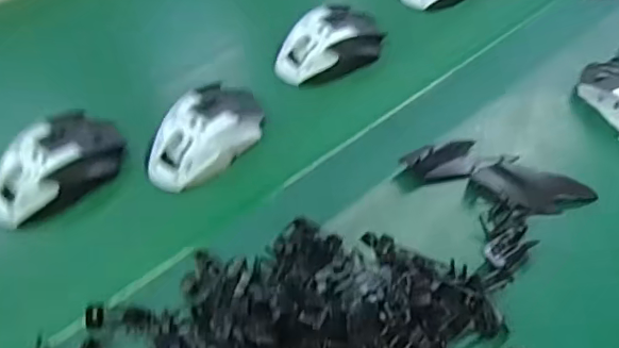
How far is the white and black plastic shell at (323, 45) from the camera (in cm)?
59.1
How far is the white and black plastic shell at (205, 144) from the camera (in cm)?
52.3
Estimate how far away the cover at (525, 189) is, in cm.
50.2
